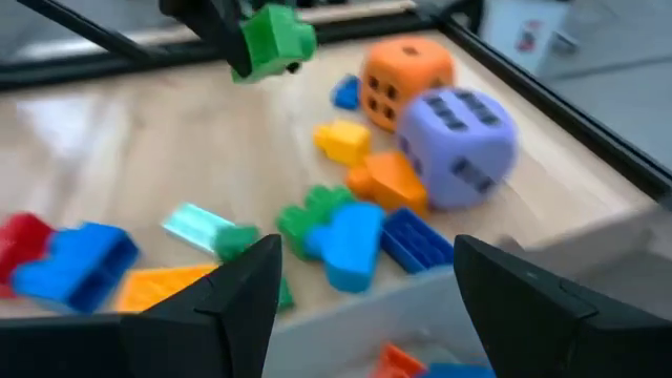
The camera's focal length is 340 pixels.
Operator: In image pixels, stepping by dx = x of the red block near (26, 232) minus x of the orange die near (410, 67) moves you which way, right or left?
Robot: left
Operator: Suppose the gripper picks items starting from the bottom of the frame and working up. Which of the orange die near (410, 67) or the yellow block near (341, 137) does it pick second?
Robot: the orange die
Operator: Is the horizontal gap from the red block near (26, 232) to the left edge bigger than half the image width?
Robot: no
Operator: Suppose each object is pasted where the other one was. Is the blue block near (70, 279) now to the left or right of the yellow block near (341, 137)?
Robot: right
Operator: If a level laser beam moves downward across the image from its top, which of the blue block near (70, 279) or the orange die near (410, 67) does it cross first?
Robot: the orange die
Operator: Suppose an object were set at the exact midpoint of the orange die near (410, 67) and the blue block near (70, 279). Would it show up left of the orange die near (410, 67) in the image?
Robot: yes
